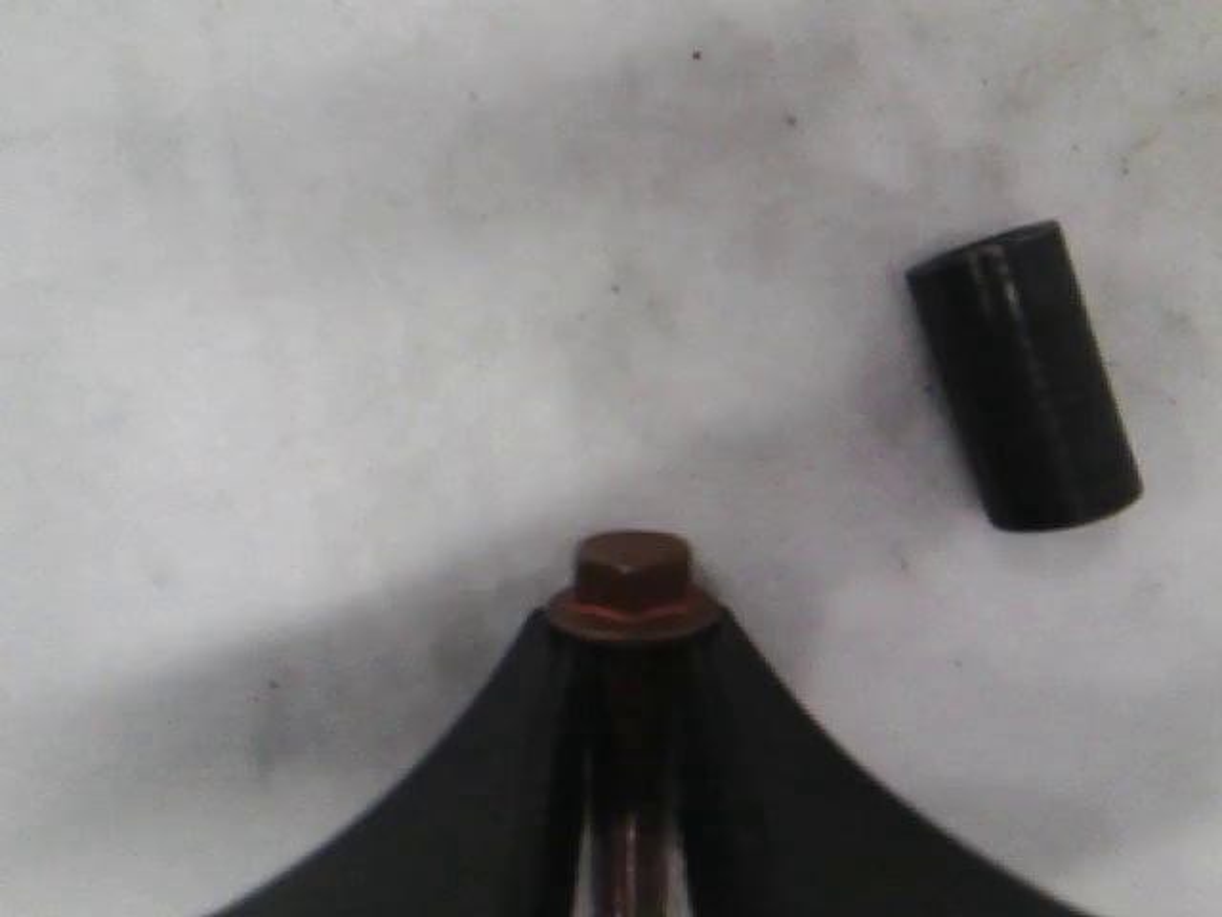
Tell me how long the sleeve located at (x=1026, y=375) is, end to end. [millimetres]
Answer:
Approximately 32 mm.
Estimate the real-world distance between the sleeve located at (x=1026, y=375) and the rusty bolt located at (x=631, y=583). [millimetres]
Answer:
Approximately 48 mm.
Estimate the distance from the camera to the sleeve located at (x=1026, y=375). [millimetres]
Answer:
Approximately 99 mm.
